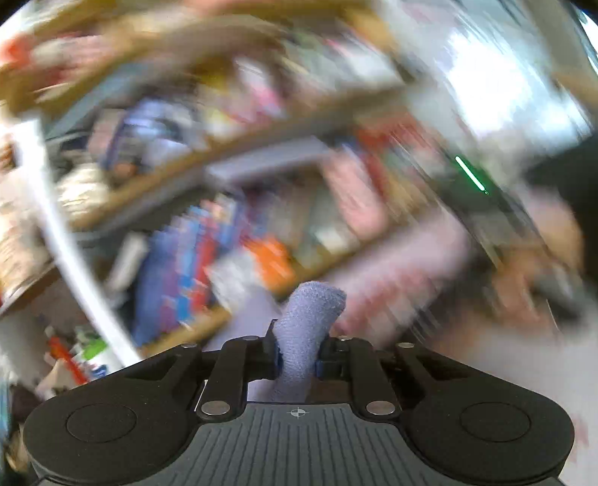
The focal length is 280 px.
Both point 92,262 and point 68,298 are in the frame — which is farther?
point 68,298

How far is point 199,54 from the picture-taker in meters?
0.474

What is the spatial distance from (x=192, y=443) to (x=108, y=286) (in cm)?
52.2

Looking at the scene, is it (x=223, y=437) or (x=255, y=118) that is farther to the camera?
(x=255, y=118)

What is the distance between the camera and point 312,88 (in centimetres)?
52.5

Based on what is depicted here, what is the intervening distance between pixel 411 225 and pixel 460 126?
0.346 metres

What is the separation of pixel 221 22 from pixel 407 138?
51.5 cm

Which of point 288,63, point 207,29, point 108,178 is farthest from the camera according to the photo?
point 288,63

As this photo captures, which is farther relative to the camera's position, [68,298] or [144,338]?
[68,298]

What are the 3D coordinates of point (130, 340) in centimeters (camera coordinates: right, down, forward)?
(-30.9, 17.4, 42.5)

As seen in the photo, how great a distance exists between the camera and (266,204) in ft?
1.876

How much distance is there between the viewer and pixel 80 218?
1.311 ft

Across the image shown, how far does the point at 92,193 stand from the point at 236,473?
1.758 ft

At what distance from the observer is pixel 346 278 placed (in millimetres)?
494

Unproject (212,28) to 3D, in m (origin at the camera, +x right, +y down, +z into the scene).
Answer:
(-0.167, -0.420, 0.409)

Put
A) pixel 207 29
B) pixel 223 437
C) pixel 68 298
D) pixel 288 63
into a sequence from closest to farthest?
pixel 223 437 → pixel 207 29 → pixel 288 63 → pixel 68 298

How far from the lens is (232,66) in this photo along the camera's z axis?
529 millimetres

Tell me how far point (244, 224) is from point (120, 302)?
1.000 ft

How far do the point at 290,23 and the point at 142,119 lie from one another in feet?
1.312

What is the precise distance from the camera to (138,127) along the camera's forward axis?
0.457 meters

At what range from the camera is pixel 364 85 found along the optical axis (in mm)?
537

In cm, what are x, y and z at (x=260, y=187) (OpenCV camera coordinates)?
(-7.8, -11.4, 56.8)

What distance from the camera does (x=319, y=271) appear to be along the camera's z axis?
1.792 ft
